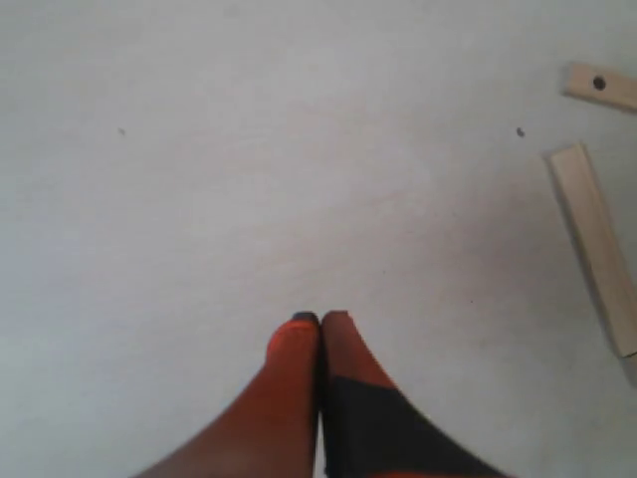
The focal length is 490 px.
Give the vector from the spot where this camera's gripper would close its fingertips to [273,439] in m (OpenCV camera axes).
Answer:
(-0.008, -0.002, -0.053)

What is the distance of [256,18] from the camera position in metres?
0.249

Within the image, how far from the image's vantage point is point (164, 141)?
0.777ft

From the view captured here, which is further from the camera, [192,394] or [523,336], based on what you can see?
[523,336]

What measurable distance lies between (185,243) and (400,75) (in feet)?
0.453

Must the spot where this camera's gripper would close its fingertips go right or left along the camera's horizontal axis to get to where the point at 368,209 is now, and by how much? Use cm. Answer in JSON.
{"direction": "right", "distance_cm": 2.4}

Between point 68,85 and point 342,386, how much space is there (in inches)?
8.47

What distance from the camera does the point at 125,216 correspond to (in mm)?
231

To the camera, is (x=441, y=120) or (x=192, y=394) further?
(x=441, y=120)

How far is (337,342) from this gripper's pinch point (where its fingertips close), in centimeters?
2.2

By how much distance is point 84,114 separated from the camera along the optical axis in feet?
0.768

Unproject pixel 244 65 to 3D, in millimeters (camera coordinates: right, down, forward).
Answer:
(-36, -76, 246)

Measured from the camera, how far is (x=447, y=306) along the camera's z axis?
0.804 feet

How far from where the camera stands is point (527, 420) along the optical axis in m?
0.246

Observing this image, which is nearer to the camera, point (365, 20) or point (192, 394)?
point (192, 394)

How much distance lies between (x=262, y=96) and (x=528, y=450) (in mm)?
220

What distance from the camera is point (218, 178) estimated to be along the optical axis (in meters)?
0.238

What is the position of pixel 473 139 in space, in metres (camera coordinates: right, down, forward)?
(0.081, -0.040, 0.256)

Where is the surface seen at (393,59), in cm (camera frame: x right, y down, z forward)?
(4.0, -8.2, 25.5)

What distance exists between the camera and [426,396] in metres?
0.240

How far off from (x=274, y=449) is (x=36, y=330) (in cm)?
19.9

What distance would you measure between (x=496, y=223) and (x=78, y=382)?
21.3 centimetres

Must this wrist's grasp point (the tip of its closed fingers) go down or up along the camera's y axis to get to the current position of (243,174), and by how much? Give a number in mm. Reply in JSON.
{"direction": "up", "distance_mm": 52}

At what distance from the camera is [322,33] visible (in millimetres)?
253

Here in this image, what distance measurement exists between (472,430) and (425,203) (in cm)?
11.3
